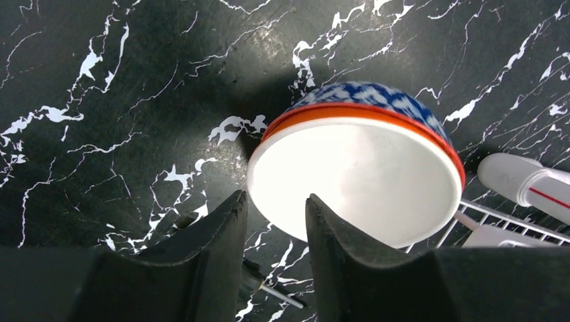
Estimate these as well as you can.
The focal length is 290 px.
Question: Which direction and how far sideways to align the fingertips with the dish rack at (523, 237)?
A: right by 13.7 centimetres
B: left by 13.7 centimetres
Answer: A: right by 13.7 centimetres

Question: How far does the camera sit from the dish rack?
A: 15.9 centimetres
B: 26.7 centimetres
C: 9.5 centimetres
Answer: A: 15.9 centimetres

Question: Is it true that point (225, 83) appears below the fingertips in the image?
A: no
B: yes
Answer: A: no

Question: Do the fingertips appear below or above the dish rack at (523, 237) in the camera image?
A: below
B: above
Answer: B: above

